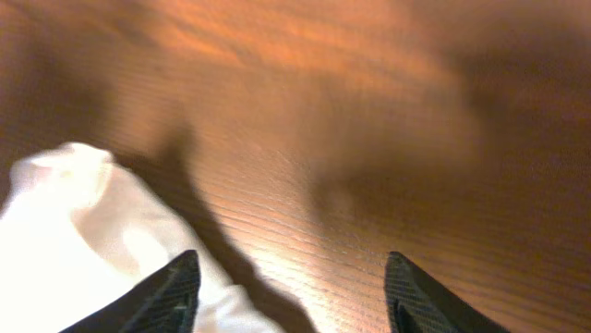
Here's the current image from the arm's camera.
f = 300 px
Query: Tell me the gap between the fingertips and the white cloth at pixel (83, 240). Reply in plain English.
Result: The distance separating the white cloth at pixel (83, 240) from the fingertips is 131 millimeters.
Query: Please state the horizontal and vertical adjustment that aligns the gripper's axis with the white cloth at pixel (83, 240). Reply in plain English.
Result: The sideways and vertical offset from the gripper's axis to the white cloth at pixel (83, 240) is 114 millimeters left and 33 millimeters down.
